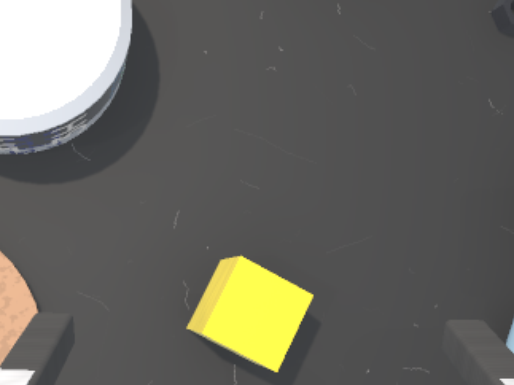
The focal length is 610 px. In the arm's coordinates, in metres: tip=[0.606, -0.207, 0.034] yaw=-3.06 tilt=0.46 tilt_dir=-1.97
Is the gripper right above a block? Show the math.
Block: pixel (250, 312)
Where the gripper would land: (210, 321)
Offset right in the image ≈ 0.014 m
Offset up in the image ≈ 0.003 m
Image right, in the arm's axes = (cos(yaw), sin(yaw)) = (cos(-3.06), sin(-3.06)) = (-0.997, -0.082)
Image up, in the arm's axes = (-sin(yaw), cos(yaw)) = (0.082, -0.997)
Move = offset right × image right + offset up × image up = 0.014 × (-0.997, -0.082) + 0.003 × (0.082, -0.997) = (-0.014, -0.004) m
Target = tip + move = (0.606, -0.207) + (-0.014, -0.004) = (0.592, -0.211) m
Distance to move = √((-0.014)² + (-0.004)²) = 0.015 m
Lined up (within 0.02 m)? 0.015 < 0.02, so yes
